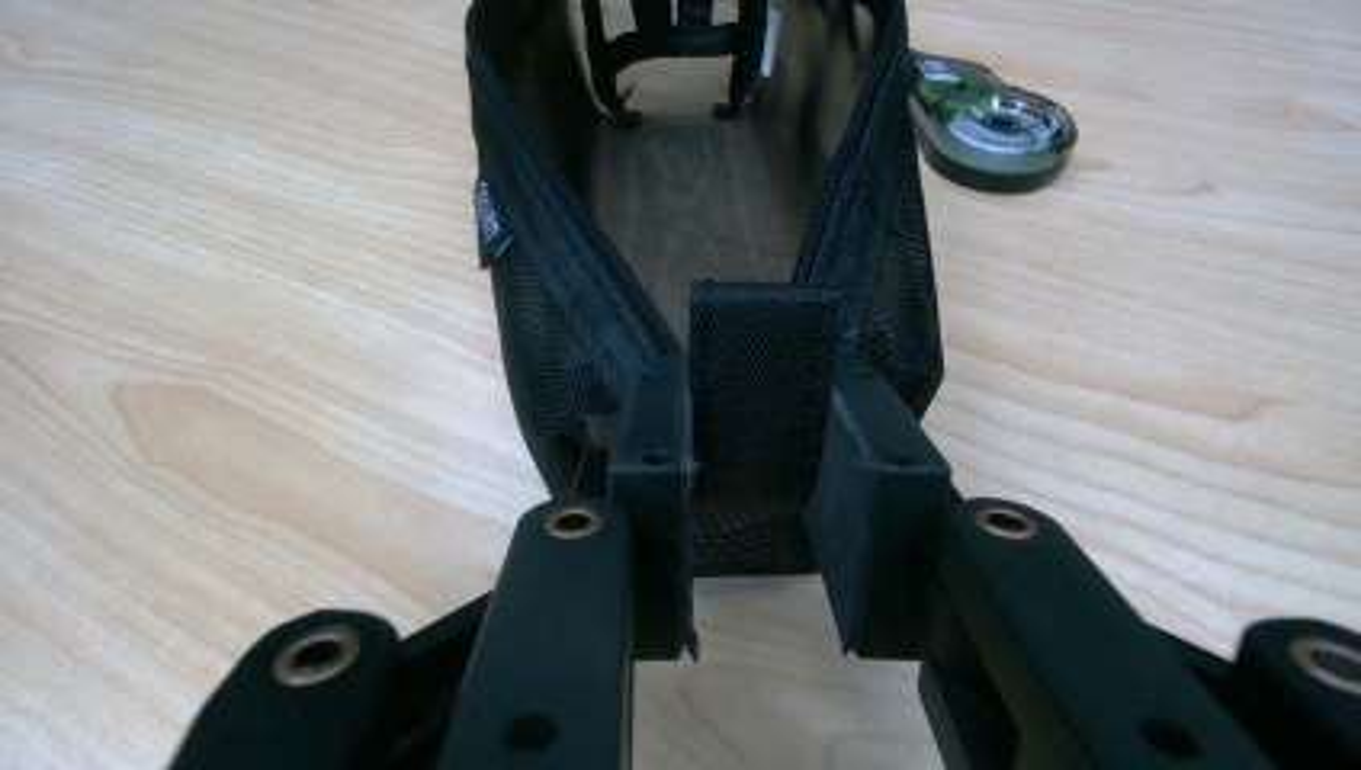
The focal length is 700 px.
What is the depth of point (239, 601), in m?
0.15
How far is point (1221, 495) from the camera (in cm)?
16.1
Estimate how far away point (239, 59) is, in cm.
32.1
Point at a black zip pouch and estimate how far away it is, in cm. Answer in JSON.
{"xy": [701, 213], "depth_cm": 22.9}
